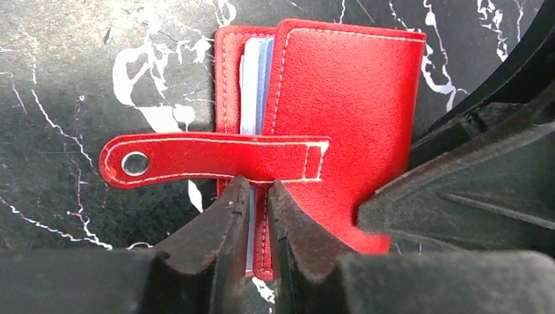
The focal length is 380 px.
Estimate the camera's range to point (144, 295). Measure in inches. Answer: 1.4 in
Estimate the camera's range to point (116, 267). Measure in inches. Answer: 1.3 in
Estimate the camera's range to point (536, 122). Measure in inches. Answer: 4.7 in
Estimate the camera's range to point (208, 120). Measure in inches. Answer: 5.9 in
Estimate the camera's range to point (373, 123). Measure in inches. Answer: 5.8 in
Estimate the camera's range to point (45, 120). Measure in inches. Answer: 4.8 in
